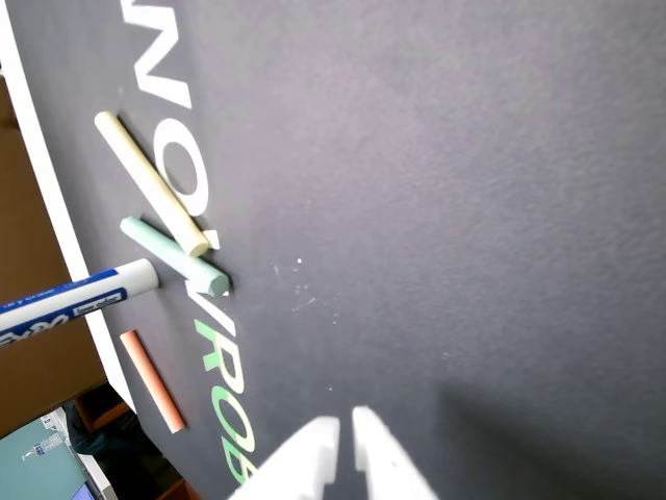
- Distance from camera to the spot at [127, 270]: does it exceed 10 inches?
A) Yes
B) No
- B
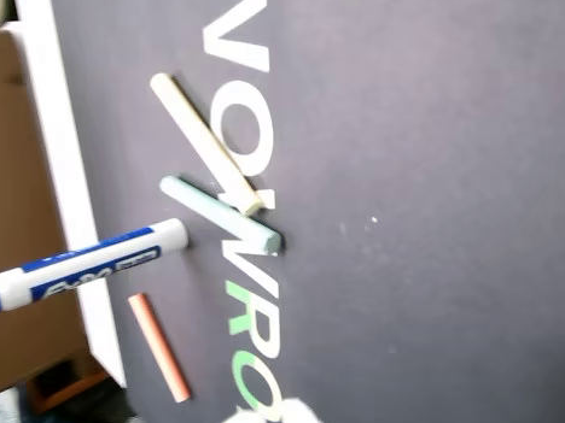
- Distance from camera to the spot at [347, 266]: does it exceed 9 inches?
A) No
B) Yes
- A
